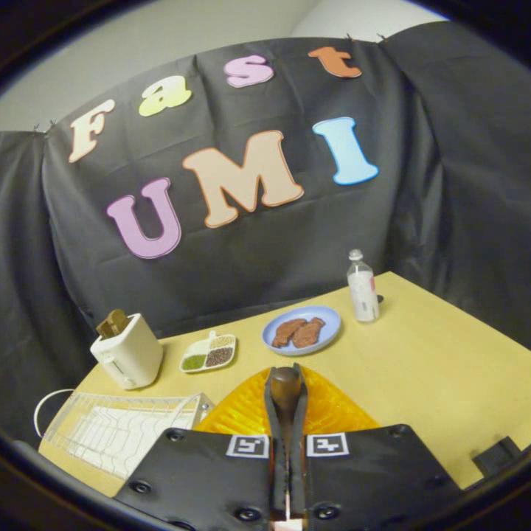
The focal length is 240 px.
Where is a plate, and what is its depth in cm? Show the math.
Location: (306, 312)
Endpoints: (263, 341), (340, 320)
Size in the image = √((340 - 263)² + (341 - 320)²) = 80 px
Physical size ≈ 20.3 cm
Depth = focal length · physical size / size in the image = 240 · 20.3 / 80 = 60.9 cm
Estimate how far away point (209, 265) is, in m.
0.850
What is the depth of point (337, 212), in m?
0.825
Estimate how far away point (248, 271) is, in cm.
86.9
